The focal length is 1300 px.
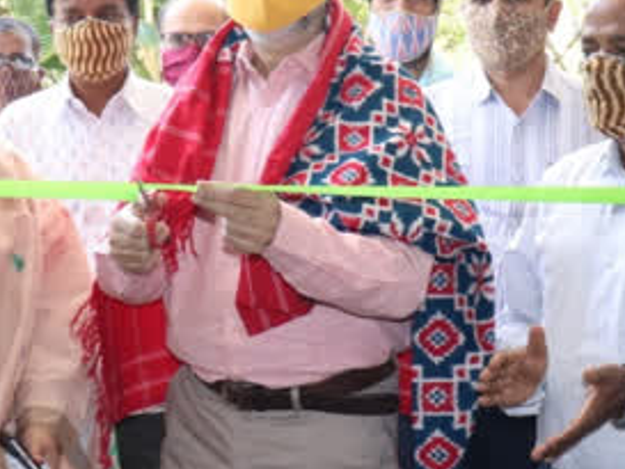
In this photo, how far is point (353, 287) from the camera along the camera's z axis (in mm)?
1970

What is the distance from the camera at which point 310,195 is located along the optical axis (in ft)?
6.96

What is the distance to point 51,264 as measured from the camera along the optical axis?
7.45 ft

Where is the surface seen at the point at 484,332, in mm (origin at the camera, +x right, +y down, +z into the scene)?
(285, 166, 2221)

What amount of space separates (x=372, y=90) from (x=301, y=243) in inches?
13.7

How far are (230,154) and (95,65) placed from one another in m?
0.90

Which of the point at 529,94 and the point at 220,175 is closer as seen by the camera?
the point at 220,175

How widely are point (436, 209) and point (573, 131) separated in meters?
0.80

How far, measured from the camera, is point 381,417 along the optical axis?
2172mm

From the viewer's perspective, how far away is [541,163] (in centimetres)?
278

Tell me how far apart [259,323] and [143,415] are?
2.23 feet

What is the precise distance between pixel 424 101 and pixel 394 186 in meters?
0.19

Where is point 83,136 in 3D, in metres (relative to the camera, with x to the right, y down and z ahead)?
(-0.54, -0.23, 3.05)

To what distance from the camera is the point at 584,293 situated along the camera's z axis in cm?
219

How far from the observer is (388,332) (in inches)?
85.6

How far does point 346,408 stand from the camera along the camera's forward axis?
6.95 ft

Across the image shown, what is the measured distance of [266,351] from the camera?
2106 mm

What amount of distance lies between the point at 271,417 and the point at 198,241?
1.04 ft

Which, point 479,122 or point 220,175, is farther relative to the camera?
point 479,122

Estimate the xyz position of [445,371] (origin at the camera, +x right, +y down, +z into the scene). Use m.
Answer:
(0.22, 0.23, 2.17)
